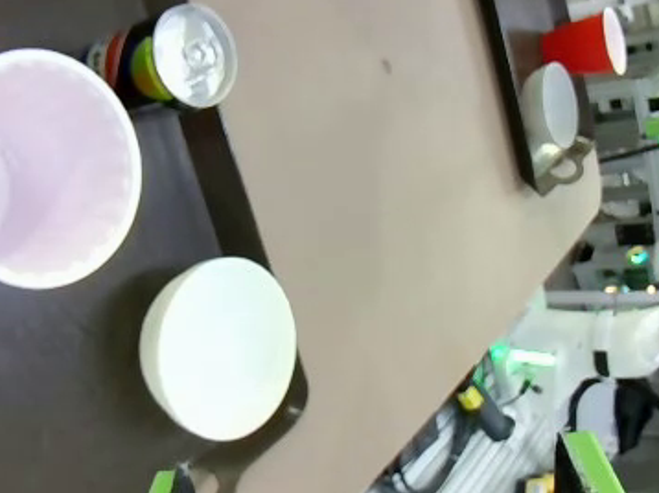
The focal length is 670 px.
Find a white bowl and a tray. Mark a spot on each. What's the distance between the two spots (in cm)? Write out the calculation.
White bowl: at (219, 350), depth ≈ 39.2 cm
Tray: at (23, 424), depth ≈ 33.7 cm
Difference in the image plane ≈ 11.5 cm
Depth difference = 39.2 - 33.7 = 5.5 cm
Straight-line distance = sqrt(difference in the image plane^2 + depth difference^2) = sqrt(11.5^2 + 5.5^2) = 12.7 cm
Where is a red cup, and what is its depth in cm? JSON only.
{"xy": [591, 43], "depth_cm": 88.2}
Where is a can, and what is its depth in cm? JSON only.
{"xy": [173, 59], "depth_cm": 32.0}
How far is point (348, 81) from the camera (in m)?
0.594
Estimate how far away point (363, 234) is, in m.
0.598
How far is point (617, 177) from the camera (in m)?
2.757
